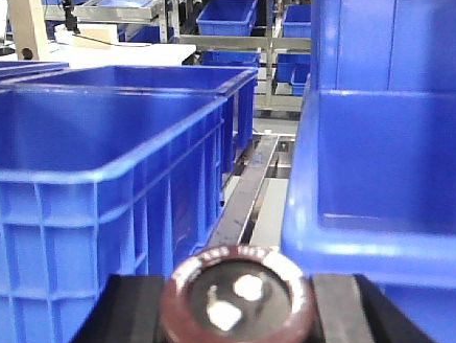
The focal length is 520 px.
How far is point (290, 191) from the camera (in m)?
0.29
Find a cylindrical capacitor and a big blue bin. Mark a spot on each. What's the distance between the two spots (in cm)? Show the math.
Cylindrical capacitor: at (237, 302), depth ≈ 9.7 cm
Big blue bin: at (234, 84), depth ≈ 78.9 cm
Offset in the image plane ≈ 15.5 cm
Depth offset = 78.9 − 9.7 = 69.2 cm
Distance = √(offset in the image plane² + depth offset²) = √(15.5² + 69.2²) = 70.9 cm
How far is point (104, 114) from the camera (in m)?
0.69
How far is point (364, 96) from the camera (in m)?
0.64
